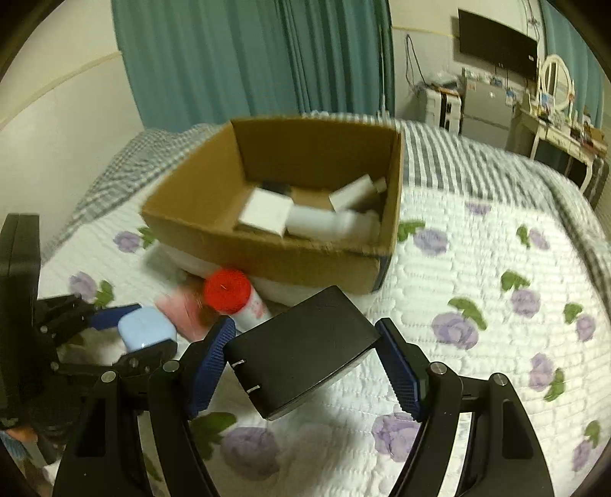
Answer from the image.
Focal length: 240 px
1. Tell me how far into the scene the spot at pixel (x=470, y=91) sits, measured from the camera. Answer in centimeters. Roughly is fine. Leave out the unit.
98
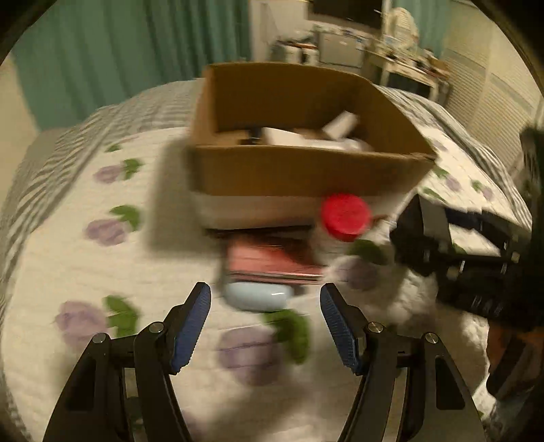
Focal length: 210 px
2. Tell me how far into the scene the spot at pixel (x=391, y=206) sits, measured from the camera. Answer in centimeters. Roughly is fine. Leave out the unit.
19
